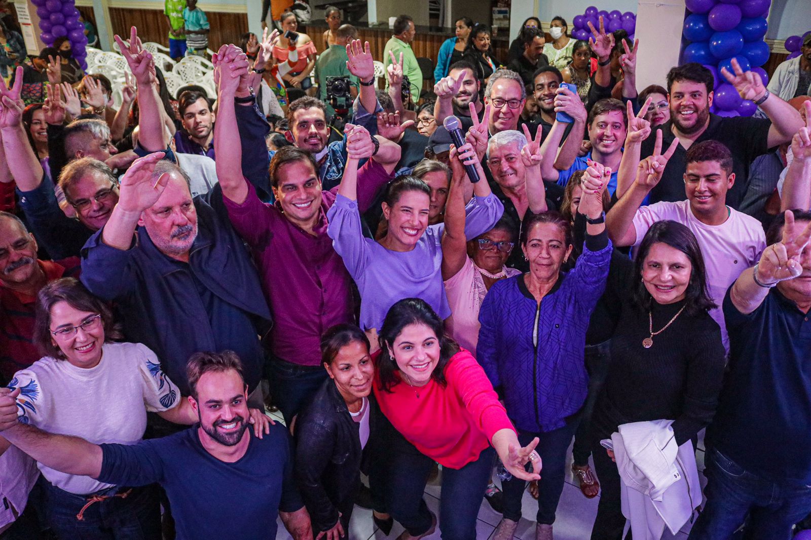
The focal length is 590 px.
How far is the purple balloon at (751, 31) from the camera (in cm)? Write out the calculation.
Edges: (736, 28), (767, 28)
Actual size ≈ 21.4 cm
Size in pixels = 767 − 736 = 31 px
Depth = focal length × actual size ÷ size in pixels = 590 × 21.4 ÷ 31 = 407.3 cm
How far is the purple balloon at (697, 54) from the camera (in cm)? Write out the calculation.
Edges: (682, 60), (716, 60)
Actual size ≈ 24.5 cm
Size in pixels = 716 − 682 = 34 px
Depth = focal length × actual size ÷ size in pixels = 590 × 24.5 ÷ 34 = 425.1 cm
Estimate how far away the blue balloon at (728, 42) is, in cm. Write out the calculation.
Edges: (708, 44), (743, 44)
Actual size ≈ 24.1 cm
Size in pixels = 743 − 708 = 35 px
Depth = focal length × actual size ÷ size in pixels = 590 × 24.1 ÷ 35 = 406.3 cm
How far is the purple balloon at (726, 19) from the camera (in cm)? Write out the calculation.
Edges: (707, 17), (741, 17)
Actual size ≈ 23.3 cm
Size in pixels = 741 − 707 = 34 px
Depth = focal length × actual size ÷ size in pixels = 590 × 23.3 ÷ 34 = 404.3 cm
